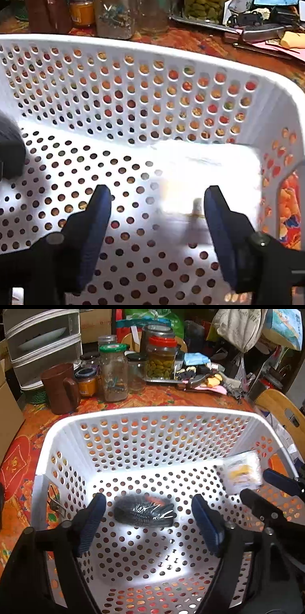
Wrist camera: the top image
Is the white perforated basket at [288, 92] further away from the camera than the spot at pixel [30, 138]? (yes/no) no
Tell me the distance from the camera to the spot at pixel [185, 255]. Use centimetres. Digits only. 19.5
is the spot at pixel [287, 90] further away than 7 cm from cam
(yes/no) yes
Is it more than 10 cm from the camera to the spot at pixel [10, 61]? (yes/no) yes
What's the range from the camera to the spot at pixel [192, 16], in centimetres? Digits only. 40.8
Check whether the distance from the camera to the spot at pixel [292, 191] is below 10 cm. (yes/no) no
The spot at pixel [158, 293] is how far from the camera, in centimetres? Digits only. 17.7
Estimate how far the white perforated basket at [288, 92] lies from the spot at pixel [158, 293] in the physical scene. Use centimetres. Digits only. 18.1
